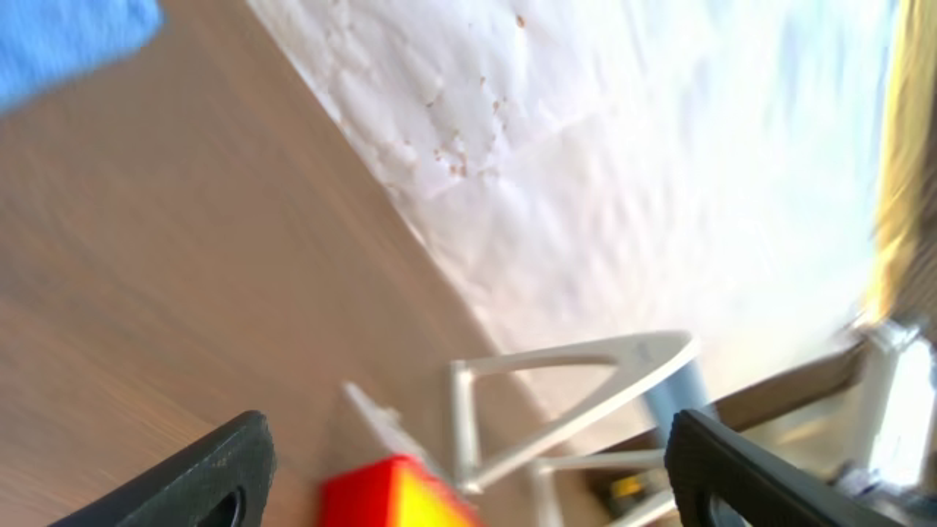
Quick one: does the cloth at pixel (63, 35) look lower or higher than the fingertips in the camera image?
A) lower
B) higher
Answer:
B
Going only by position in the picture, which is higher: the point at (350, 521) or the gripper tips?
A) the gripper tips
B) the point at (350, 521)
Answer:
A
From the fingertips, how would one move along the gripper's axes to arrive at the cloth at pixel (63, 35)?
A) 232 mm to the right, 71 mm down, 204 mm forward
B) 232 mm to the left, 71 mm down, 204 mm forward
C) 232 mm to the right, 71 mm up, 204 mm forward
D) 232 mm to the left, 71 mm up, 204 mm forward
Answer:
D
